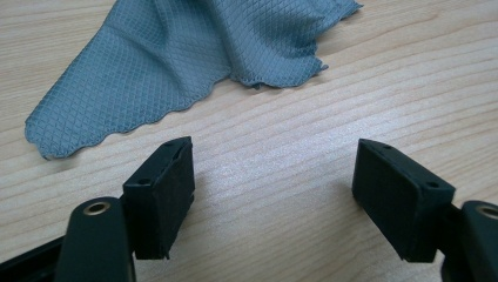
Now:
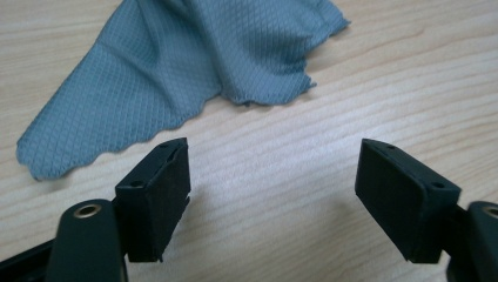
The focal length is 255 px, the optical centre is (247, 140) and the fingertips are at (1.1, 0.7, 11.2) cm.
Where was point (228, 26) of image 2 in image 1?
[239, 5]
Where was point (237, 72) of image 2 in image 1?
[247, 53]
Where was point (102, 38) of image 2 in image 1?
[110, 20]
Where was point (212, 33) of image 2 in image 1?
[222, 12]
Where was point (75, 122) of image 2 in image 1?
[83, 103]
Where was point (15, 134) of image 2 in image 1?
[24, 114]
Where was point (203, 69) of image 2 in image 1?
[213, 50]
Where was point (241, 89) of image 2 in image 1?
[251, 71]
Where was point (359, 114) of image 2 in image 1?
[372, 97]
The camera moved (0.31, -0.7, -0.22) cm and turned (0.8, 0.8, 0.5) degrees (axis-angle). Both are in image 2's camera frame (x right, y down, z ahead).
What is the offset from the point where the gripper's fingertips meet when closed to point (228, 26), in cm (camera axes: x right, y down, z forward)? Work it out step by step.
In image 1: (239, 5)
Lens distortion: small
Without the rotation = (239, 5) rotated by (-0.8, -0.8, -0.5) degrees = (234, 10)
Disparity in y = 10 - 26 = -16 px
Pixels from centre = 10 - 140 = -130 px
Depth = (focal length · move down - pixels from centre · move ahead) / disparity = (255 · (-0.7) - (-130) · (-0.22)) / (-16) = (-178.5 - 28.6) / (-16) = -207.1 / (-16) = 12.9 cm
Right of the camera = (x - centre x) · depth / focal length = (228 - 247) · 12.9 / 255 = -1.0 cm
Down from the camera = (y - centre y) · depth / focal length = (26 - 140) · 12.9 / 255 = -5.8 cm
From the fingertips = (right, down, depth) - fingertips = (-1.0, -5.8, 12.9) - (1.1, 0.7, 11.2) = (-2.1, -6.5, 1.7) cm
Is that point where the fingertips would close? no
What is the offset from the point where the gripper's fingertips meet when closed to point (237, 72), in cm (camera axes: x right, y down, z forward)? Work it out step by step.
In image 1: (247, 53)
Lens distortion: small
Without the rotation = (247, 53) rotated by (-0.8, -0.8, -0.5) degrees = (243, 57)
Disparity in y = 57 - 72 = -15 px
Pixels from centre = 57 - 140 = -83 px
Depth = (focal length · move down - pixels from centre · move ahead) / disparity = (255 · (-0.7) - (-83) · (-0.22)) / (-15) = (-178.5 - 18.26) / (-15) = -196.76 / (-15) = 13.1 cm
Right of the camera = (x - centre x) · depth / focal length = (237 - 247) · 13.1 / 255 = -0.5 cm
Down from the camera = (y - centre y) · depth / focal length = (72 - 140) · 13.1 / 255 = -3.5 cm
From the fingertips = (right, down, depth) - fingertips = (-0.5, -3.5, 13.1) - (1.1, 0.7, 11.2) = (-1.6, -4.2, 1.9) cm
Is that point where the fingertips would close? no
